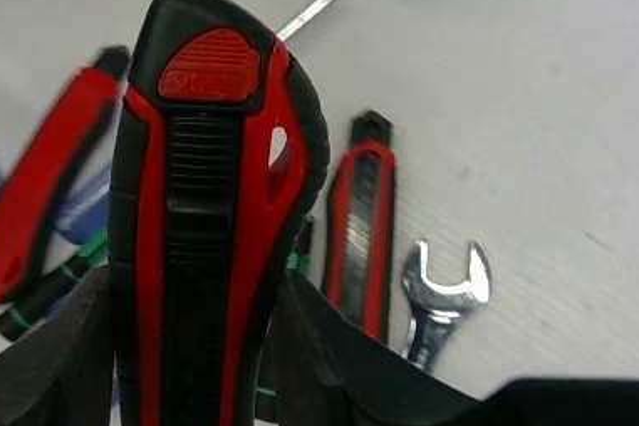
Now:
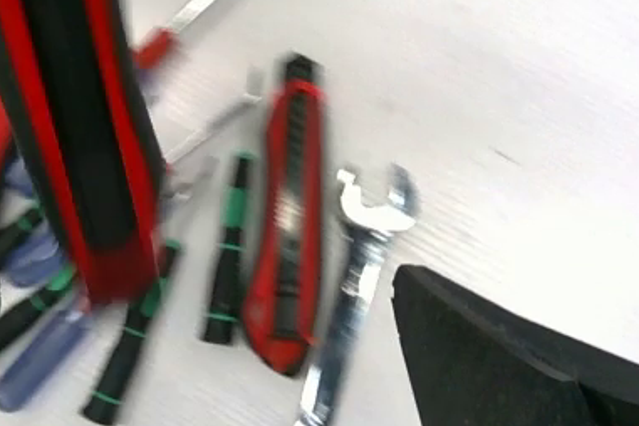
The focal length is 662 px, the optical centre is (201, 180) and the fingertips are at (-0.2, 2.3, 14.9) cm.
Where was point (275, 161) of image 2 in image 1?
[340, 226]
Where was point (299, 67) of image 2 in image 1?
[372, 127]
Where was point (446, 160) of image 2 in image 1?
[527, 237]
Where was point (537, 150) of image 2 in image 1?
[630, 233]
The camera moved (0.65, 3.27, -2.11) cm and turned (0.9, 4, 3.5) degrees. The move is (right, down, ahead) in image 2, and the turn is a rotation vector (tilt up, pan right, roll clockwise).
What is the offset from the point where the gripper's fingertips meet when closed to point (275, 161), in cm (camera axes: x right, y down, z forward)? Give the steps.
In image 1: (340, 226)
Lens distortion: small
Corrected for the turn = (340, 226) rotated by (-0.9, -4, -3.5) degrees = (295, 229)
Disparity in y = 229 - 161 = 68 px
Pixels from centre = 229 - 180 = 49 px
Depth = (focal length * move down - pixels from centre * move ahead) / disparity = (662 * 3.27 - 49 * (-2.11)) / 68 = (2164.74 - (-103.39)) / 68 = 2268.13 / 68 = 33.4 cm
Right of the camera = (x - centre x) * depth / focal length = (275 - 201) * 33.4 / 662 = 3.7 cm
Down from the camera = (y - centre y) * depth / focal length = (161 - 180) * 33.4 / 662 = -1.0 cm
From the fingertips = (right, down, depth) - fingertips = (3.7, -1.0, 33.4) - (-0.2, 2.3, 14.9) = (3.9, -3.3, 18.5) cm
Between the fingers? no
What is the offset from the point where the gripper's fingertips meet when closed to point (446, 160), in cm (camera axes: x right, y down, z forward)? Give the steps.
In image 1: (527, 237)
Lens distortion: small
Corrected for the turn = (527, 237) rotated by (-0.9, -4, -3.5) degrees = (475, 228)
Disparity in y = 228 - 160 = 68 px
Pixels from centre = 228 - 180 = 48 px
Depth = (focal length * move down - pixels from centre * move ahead) / disparity = (662 * 3.27 - 48 * (-2.11)) / 68 = (2164.74 - (-101.28)) / 68 = 2266.02 / 68 = 33.3 cm
Right of the camera = (x - centre x) * depth / focal length = (446 - 201) * 33.3 / 662 = 12.3 cm
Down from the camera = (y - centre y) * depth / focal length = (160 - 180) * 33.3 / 662 = -1.0 cm
From the fingertips = (right, down, depth) - fingertips = (12.3, -1.0, 33.3) - (-0.2, 2.3, 14.9) = (12.5, -3.3, 18.4) cm
Between the fingers? no
